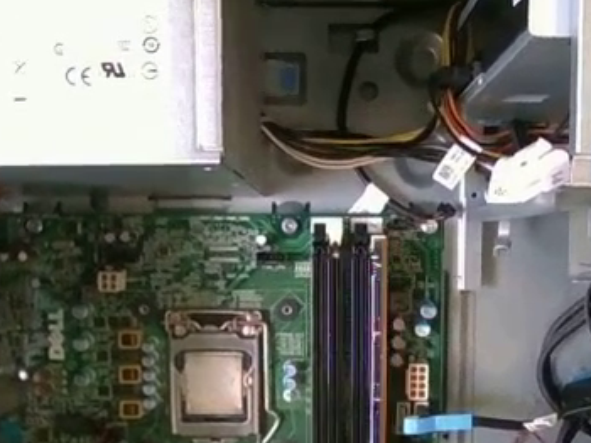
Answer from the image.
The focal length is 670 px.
What's the real length of the square processor socket located at (215, 347), longest dimension, in centimeters?
=> 6.7 centimeters
Measure the width of the square processor socket located at (215, 347) from the image. I need it in centimeters.
=> 4.6 centimeters
Guess how far the square processor socket located at (215, 347) is from the lens. I need it in centimeters.
=> 34.7 centimeters
